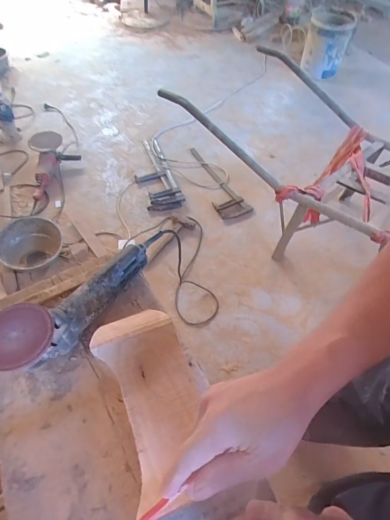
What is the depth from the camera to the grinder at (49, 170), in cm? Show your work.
Edges: (34, 200), (80, 155)
True size across the line of sight ≈ 33.3 cm
Apparent size = √((80 − 34)² + (200 − 155)²) = 64 px
Focal length ≈ 320 px
Distance = focal length × true size / apparent size = 320 × 33.3 / 64 = 166.5 cm
